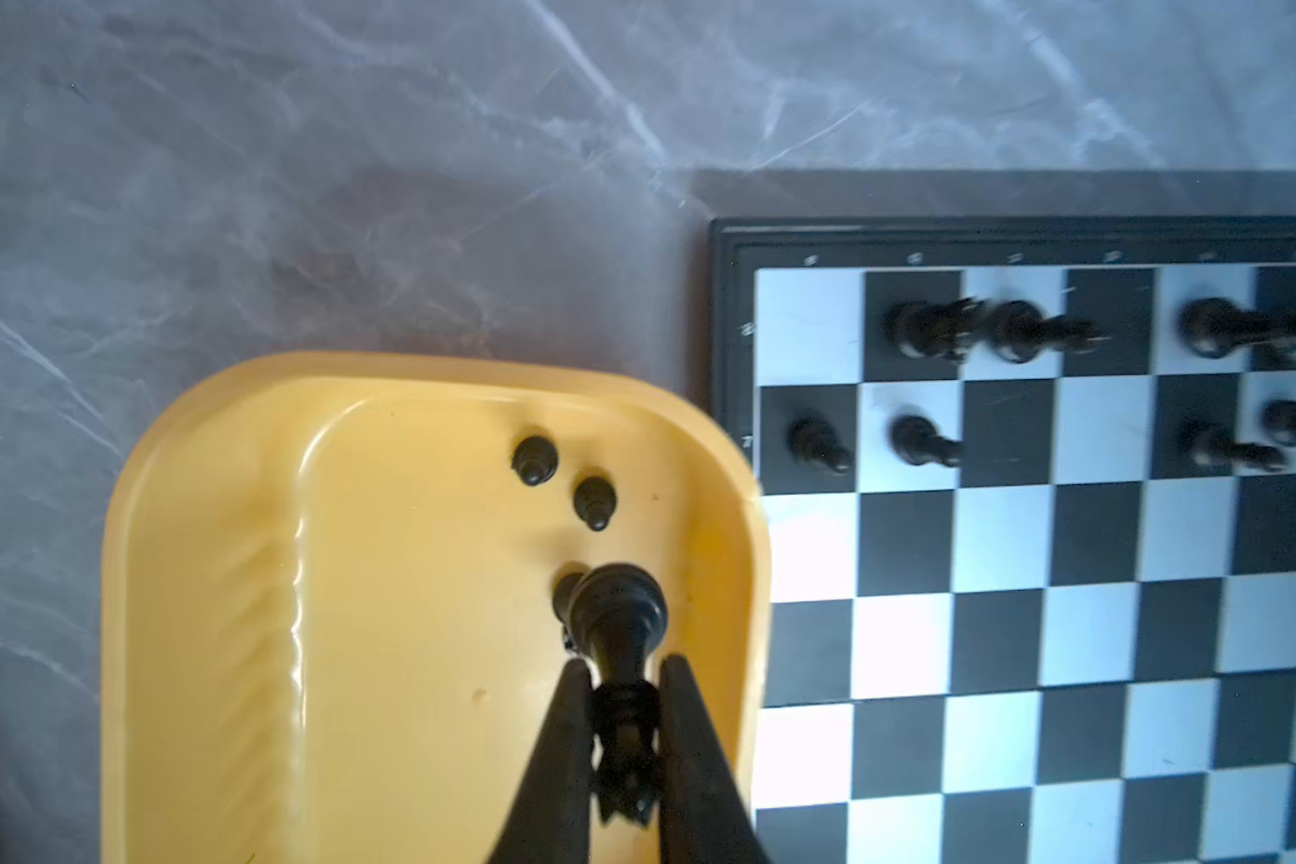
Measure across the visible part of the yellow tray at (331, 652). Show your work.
Real size ≈ 16.2 cm
Opposite edges: (103, 616), (767, 616)
Apparent size = 767 − 103 = 664 px
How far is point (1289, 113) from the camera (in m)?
0.214
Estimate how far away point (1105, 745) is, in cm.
21.0
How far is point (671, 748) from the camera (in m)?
0.072
